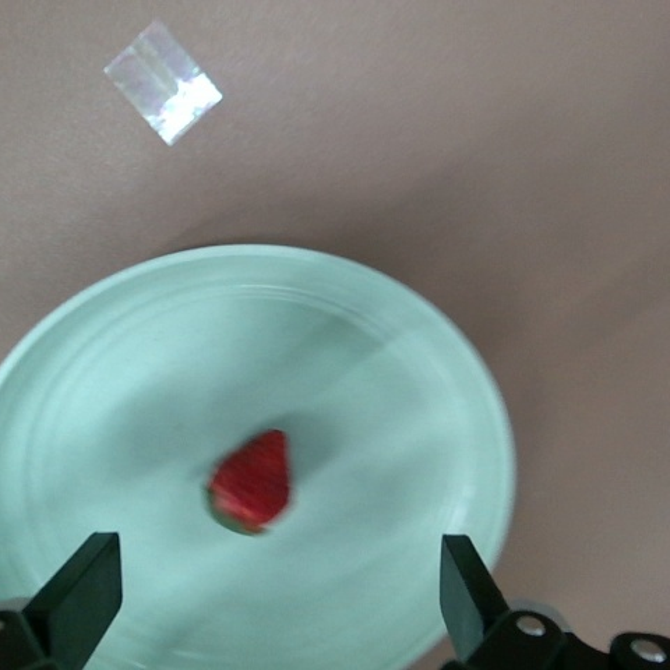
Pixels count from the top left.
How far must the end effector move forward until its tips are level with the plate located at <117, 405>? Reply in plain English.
The approach-axis offset between the TCP and the plate located at <117, 405> is 1.4in.
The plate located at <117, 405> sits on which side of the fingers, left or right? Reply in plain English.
Aligning the TCP with the plate located at <117, 405> requires a shift to the left.
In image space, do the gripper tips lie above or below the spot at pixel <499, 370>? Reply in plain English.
The gripper tips appear below the spot at pixel <499, 370> in the image.
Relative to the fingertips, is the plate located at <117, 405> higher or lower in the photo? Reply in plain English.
In the photo, the plate located at <117, 405> appears higher than the fingertips.
